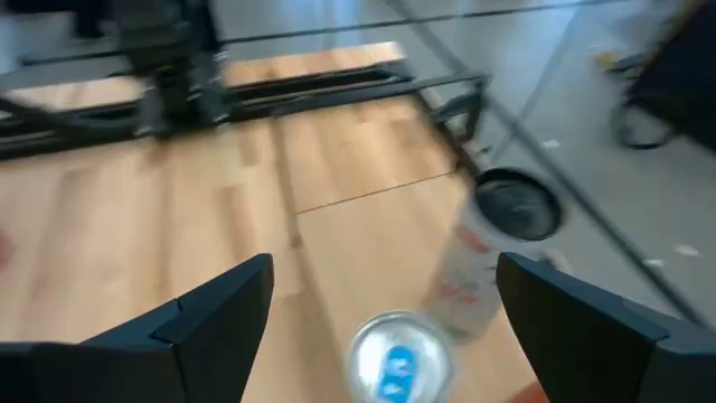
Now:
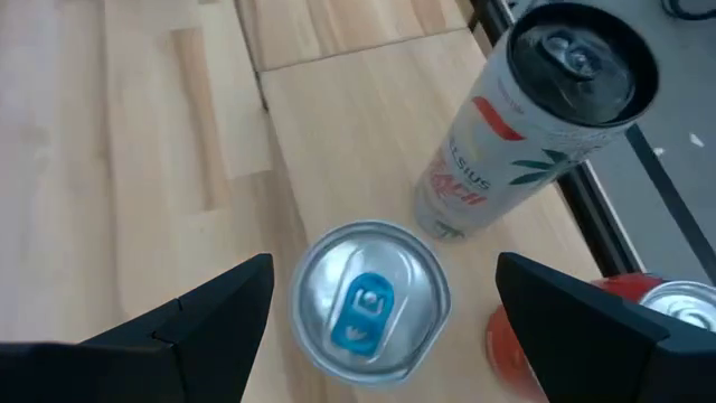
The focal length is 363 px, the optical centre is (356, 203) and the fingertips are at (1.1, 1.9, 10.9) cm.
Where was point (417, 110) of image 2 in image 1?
[418, 236]
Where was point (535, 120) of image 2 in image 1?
[497, 238]
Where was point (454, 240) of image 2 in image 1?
[462, 339]
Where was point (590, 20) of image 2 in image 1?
[519, 178]
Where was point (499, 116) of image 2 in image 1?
[475, 237]
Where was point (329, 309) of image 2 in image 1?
[372, 373]
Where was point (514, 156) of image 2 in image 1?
[488, 262]
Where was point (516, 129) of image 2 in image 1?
[487, 245]
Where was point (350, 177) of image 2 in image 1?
[370, 293]
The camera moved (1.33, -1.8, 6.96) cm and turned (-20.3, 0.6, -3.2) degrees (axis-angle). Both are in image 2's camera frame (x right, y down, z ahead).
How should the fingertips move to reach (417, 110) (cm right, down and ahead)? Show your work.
Match in image 1: (418, 236)
Lens distortion: small
With the camera's turn undone = (418, 236) rotated by (20.3, -0.6, 3.2) degrees = (418, 109)
Parallax in x = 418 − 417 = 1 px, too small to triangulate
Estimated depth ≈ 29.8 cm
Right of the camera = (x − centre x) × depth / focal length = (417 − 356) × 29.8 / 363 = 5.0 cm
Down from the camera = (y − centre y) × depth / focal length = (110 − 203) × 29.8 / 363 = -7.6 cm
Offset = (right, down, depth) − fingertips = (5.0, -7.6, 29.8) − (1.1, 1.9, 10.9) = (3.9, -9.5, 18.9) cm
Between the fingers? no
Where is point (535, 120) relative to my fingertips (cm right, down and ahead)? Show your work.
Match in image 1: (497, 238)
Lens distortion: small
With the camera's turn undone = (497, 238) rotated by (20.3, -0.6, 3.2) degrees = (498, 115)
Parallax in x = 498 − 535 = -37 px
Pixels from centre = 498 − 356 = 142 px
Depth = (focal length × move right − pixels from centre × move ahead) / parallax = (363 × 1.33 − 142 × 6.96) / (-37) = (482.79 − 988.32) / (-37) = -505.53 / (-37) = 13.7 cm
Right of the camera = (x − centre x) × depth / focal length = (535 − 356) × 13.7 / 363 = 6.8 cm
Down from the camera = (y − centre y) × depth / focal length = (120 − 203) × 13.7 / 363 = -3.1 cm
Offset = (right, down, depth) − fingertips = (6.8, -3.1, 13.7) − (1.1, 1.9, 10.9) = (5.7, -5.0, 2.8) cm
Between the fingers? no
